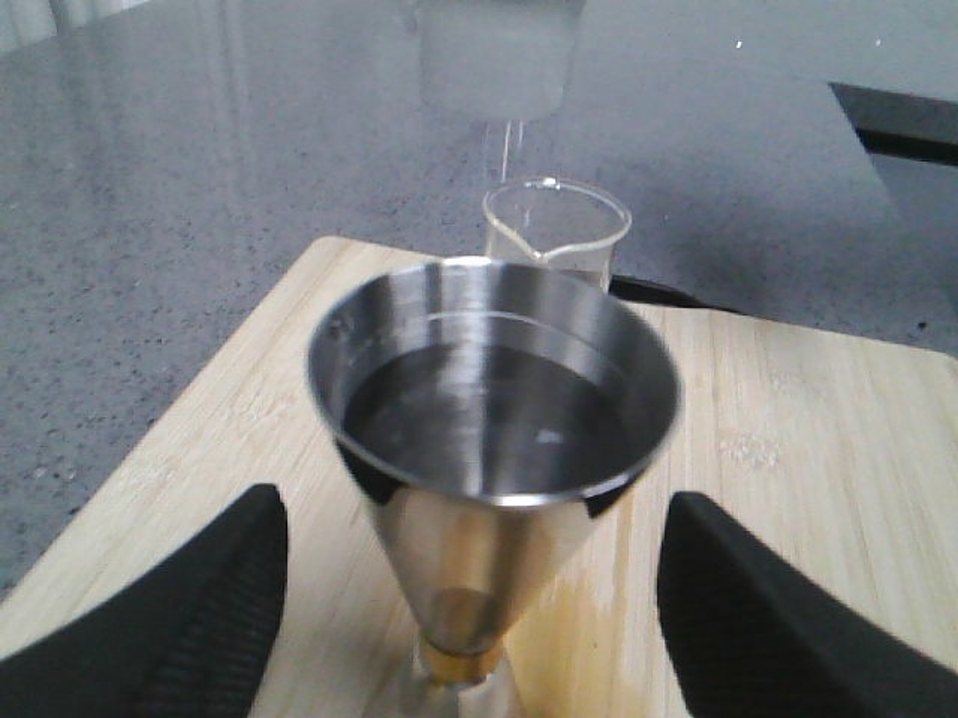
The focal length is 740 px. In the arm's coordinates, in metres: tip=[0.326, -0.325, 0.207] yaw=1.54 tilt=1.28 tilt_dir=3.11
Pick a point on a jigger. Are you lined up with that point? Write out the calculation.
Jigger: pixel (497, 397)
Spot straight below the gripper: (477, 538)
Offset right in the picture ≈ 0.002 m
Offset up in the picture ≈ 0.008 m
Picture right, in the arm's axes = (cos(yaw), sin(yaw)) = (cos(1.54), sin(1.54)) = (0.031, 1.000)
Picture up, in the arm's axes = (-sin(yaw), cos(yaw)) = (-1.000, 0.031)
Move = offset right × picture right + offset up × picture up = 0.002 × (0.031, 1.000) + 0.008 × (-1.000, 0.031) = (-0.008, 0.002) m
New position = tip + move = (0.326, -0.325) + (-0.008, 0.002) = (0.318, -0.323) m
Length of the move = √((-0.008)² + 0.002²) = 0.008 m
Lined up (within 0.02 m)? 0.008 < 0.02, so yes
